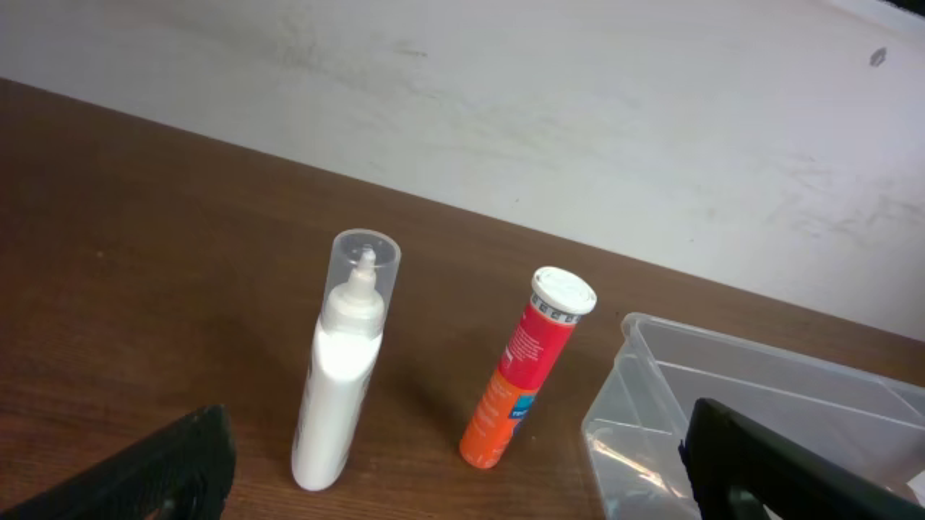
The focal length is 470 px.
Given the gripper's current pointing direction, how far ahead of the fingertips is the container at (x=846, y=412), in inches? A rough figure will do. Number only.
8
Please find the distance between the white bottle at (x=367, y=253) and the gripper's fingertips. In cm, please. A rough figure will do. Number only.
12
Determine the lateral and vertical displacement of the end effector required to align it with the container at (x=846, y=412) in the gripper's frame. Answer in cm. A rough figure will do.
30 to the right and 19 down
